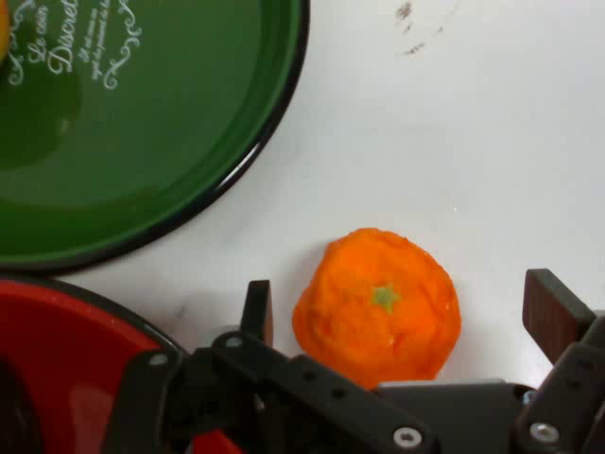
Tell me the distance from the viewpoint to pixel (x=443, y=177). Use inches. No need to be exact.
10 in
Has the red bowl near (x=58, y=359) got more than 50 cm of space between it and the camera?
no
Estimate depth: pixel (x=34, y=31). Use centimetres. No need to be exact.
26 cm
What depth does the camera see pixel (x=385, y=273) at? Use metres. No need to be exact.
0.19 m
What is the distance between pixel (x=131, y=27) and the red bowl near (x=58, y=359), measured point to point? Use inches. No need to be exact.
6 in
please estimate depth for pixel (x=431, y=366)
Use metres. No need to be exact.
0.19 m
